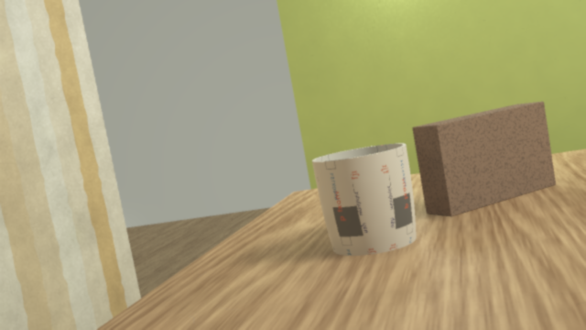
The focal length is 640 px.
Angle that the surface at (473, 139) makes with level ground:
90 degrees
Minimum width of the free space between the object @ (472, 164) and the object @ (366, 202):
0.057 m
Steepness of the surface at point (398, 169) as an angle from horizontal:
89 degrees
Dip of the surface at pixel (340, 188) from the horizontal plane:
89 degrees
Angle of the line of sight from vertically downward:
85 degrees
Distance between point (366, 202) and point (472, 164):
0.165 m
